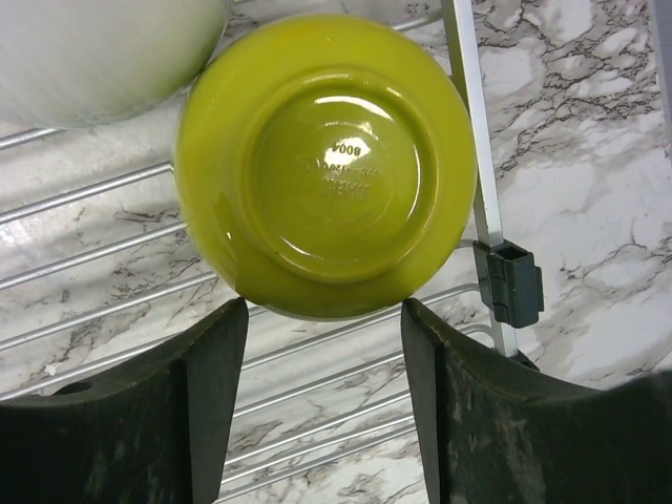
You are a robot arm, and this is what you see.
Tell me the distance from the viewpoint to the lime green bowl located at (326,163).

11.8 centimeters

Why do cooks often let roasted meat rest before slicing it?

Resting helps the meat keep more of its juices when it is cut.

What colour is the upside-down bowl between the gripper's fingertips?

Yellow-green

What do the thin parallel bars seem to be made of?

They seem to be made of metal.

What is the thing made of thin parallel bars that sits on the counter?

A dish rack

